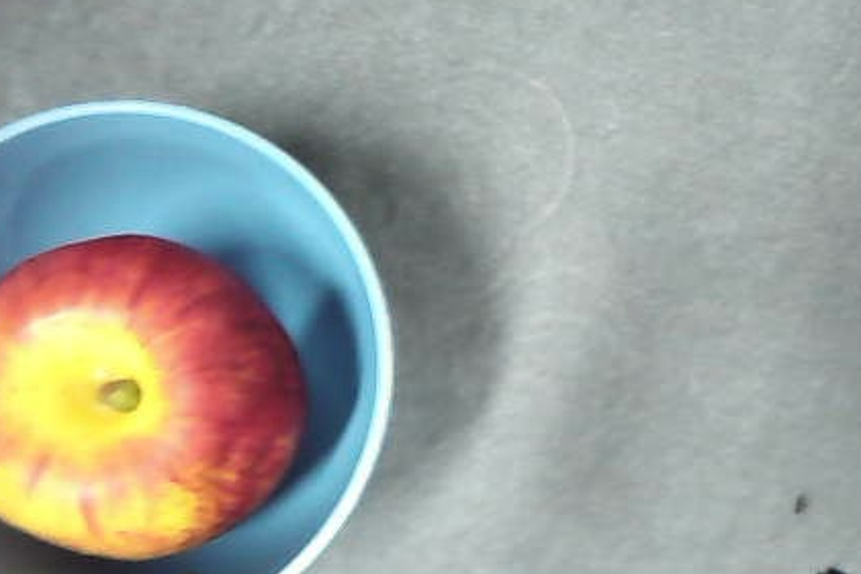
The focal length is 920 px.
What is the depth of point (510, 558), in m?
0.25
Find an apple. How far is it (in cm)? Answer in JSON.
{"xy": [125, 409], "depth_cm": 19.2}
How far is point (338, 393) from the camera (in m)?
0.25
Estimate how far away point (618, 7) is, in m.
0.27
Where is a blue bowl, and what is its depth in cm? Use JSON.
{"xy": [103, 168], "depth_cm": 22.6}
